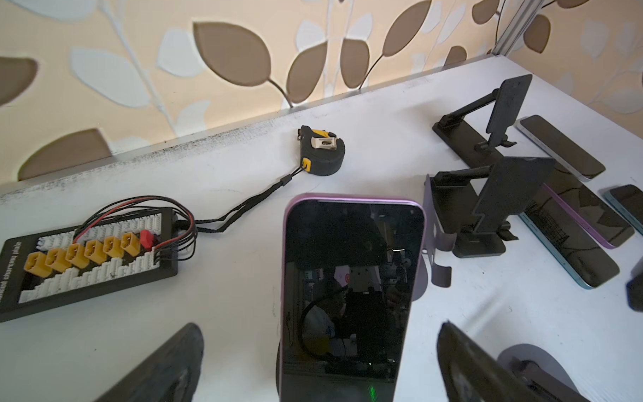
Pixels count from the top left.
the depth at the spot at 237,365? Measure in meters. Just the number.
0.205

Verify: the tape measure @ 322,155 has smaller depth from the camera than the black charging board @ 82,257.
No.

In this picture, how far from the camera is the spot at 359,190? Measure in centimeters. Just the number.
32.8

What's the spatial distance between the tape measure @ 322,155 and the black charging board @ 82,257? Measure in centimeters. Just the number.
26.1

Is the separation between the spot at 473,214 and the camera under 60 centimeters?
Yes.

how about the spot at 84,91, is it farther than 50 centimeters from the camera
No.

